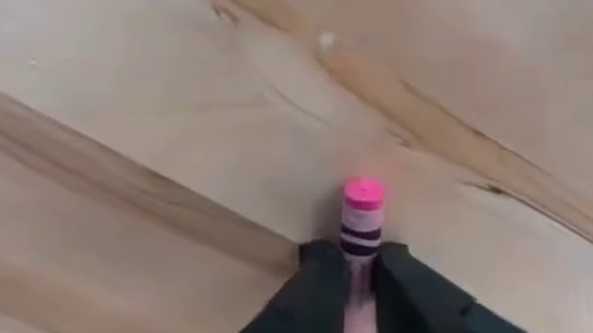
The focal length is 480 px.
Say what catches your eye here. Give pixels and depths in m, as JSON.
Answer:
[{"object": "tabletop", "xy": [103, 106], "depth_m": 0.092}, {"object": "pink-tipped crayon", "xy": [357, 233], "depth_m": 0.098}]

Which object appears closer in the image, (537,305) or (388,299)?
(388,299)

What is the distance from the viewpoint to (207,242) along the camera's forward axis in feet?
0.353

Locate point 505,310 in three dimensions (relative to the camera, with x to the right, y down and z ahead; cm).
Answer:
(5.0, 3.4, 11.1)

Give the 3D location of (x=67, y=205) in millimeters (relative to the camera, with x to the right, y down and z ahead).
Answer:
(-50, 9, 106)

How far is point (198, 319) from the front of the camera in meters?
0.121

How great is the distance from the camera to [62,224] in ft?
0.356

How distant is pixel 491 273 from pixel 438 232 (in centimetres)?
1.8

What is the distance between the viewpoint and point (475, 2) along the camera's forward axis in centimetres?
7.7

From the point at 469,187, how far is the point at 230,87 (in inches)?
2.00

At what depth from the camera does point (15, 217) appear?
0.109m

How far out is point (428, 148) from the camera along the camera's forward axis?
0.091m

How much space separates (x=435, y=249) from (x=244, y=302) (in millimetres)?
48

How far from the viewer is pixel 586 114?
0.085m

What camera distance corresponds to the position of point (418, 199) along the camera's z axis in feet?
0.319

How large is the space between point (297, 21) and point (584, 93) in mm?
52

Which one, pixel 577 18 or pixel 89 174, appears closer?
pixel 577 18
